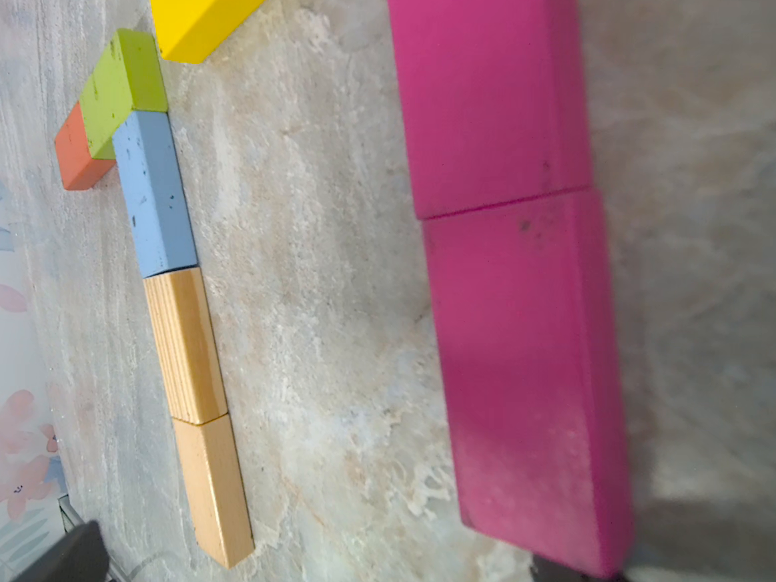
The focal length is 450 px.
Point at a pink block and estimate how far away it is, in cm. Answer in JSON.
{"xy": [518, 265], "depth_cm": 7.6}
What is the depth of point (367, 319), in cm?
12.5
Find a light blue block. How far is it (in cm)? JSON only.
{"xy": [140, 140], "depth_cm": 18.2}
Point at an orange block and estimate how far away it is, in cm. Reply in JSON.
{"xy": [83, 168], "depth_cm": 24.1}
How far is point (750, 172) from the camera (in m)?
0.066
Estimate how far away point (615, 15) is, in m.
0.074
